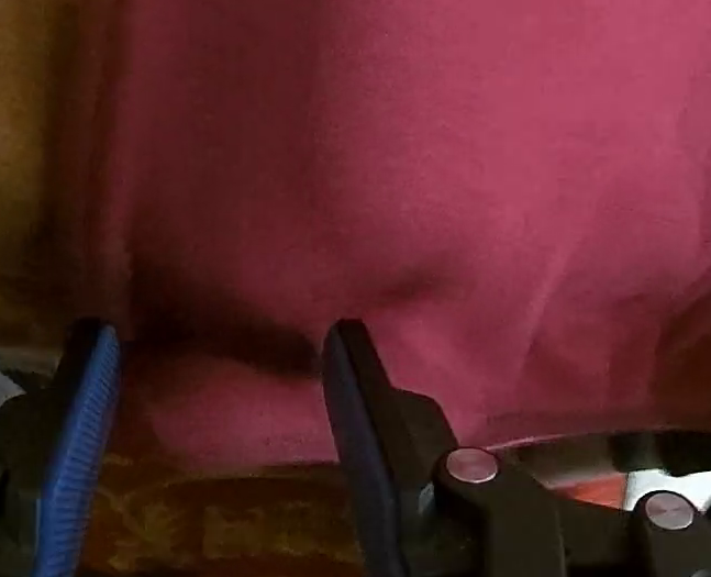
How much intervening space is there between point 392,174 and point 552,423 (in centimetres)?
11.5

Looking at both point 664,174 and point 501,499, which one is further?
point 664,174

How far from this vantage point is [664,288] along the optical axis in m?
0.186

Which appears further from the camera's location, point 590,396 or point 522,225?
point 590,396

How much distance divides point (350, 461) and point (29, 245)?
74 mm

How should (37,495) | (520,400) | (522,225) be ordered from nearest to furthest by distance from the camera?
(37,495) → (522,225) → (520,400)

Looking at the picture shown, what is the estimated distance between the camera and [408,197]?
12.1cm

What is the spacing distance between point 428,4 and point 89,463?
94mm

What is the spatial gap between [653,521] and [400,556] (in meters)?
0.032

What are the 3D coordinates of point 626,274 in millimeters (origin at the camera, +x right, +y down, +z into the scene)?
(74, -1, 174)

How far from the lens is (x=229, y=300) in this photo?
0.420 feet

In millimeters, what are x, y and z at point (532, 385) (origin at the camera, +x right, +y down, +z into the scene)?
(51, 29, 190)

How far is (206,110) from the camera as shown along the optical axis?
11.1cm

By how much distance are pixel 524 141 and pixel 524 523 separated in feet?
0.258

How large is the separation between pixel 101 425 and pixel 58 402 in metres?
0.013

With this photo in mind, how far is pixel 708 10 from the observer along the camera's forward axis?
0.496ft

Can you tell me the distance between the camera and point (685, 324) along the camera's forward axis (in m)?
0.204

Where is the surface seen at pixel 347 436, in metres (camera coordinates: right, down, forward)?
(-0.001, 0.023, 0.104)

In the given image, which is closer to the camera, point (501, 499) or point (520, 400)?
point (501, 499)

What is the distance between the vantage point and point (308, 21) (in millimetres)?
108

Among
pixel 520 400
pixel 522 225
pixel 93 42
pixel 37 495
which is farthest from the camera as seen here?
pixel 520 400

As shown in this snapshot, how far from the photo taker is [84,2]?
0.103 meters

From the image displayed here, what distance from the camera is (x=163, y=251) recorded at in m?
0.121
